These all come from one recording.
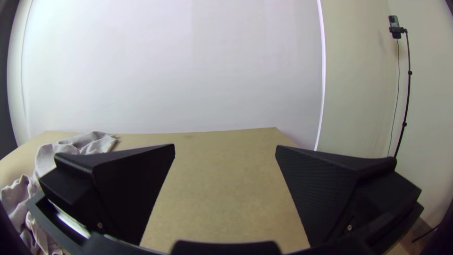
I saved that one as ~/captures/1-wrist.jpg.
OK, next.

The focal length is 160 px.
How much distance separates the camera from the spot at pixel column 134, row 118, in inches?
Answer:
21.6 inches.
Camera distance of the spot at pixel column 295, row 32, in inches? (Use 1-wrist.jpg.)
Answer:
22.3 inches.
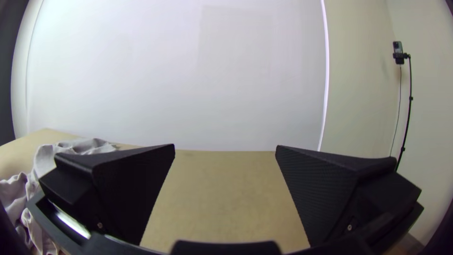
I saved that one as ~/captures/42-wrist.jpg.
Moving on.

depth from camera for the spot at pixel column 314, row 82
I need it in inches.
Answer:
24.5 inches.
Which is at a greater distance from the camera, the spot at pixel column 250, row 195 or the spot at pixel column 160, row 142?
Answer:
The spot at pixel column 160, row 142.
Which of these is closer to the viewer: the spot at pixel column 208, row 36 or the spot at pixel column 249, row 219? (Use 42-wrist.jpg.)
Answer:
The spot at pixel column 249, row 219.
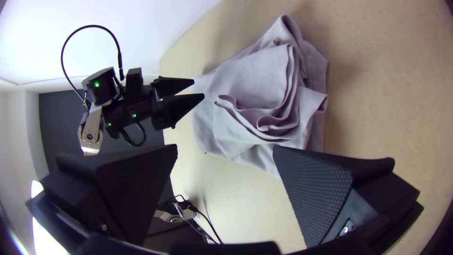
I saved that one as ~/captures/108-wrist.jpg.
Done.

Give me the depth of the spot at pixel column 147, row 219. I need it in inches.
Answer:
2.5 inches.
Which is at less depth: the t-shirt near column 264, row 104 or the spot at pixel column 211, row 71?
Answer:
The t-shirt near column 264, row 104.
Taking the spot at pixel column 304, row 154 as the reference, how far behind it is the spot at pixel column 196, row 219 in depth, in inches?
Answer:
19.6 inches.
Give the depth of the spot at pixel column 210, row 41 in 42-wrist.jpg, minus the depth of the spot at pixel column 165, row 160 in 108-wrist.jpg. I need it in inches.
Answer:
18.4 inches.
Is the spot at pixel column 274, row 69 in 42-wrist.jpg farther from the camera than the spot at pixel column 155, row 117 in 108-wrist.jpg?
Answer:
Yes.
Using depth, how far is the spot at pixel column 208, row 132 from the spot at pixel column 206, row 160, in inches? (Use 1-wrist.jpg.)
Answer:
7.4 inches.
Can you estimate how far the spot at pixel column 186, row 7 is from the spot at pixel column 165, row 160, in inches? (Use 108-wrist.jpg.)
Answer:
16.1 inches.
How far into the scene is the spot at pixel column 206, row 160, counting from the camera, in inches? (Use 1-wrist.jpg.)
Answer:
14.8 inches.
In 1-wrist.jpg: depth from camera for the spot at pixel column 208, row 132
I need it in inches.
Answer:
22.0 inches.
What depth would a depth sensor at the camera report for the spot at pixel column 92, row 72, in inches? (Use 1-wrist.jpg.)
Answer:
19.0 inches.
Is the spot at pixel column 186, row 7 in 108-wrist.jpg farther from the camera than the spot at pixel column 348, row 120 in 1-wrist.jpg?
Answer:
No.
